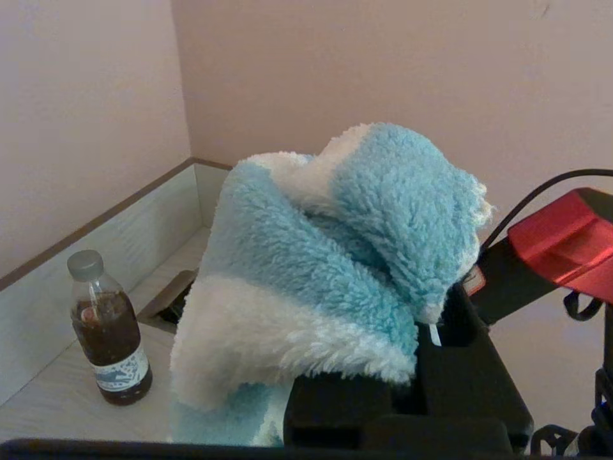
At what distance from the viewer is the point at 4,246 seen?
1.860ft

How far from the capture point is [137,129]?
0.726m

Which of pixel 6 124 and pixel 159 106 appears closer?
pixel 6 124

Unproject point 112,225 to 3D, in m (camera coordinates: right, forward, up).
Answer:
(-0.309, 0.695, 0.006)

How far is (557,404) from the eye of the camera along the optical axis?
787mm

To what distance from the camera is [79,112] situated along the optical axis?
2.030 ft

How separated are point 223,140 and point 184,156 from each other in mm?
96

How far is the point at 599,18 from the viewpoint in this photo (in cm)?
49.5

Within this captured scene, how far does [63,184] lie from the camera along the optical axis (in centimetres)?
62.4

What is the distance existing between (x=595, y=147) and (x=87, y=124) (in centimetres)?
73.9

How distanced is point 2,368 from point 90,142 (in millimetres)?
327

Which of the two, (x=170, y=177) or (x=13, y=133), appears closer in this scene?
(x=13, y=133)

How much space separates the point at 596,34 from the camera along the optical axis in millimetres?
504

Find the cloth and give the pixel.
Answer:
(320,268)

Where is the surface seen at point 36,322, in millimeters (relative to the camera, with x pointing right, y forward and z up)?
(-369, 603, -128)

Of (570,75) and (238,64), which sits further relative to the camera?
(238,64)

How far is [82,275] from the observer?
18.54 inches

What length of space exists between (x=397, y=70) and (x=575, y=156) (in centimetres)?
29.6
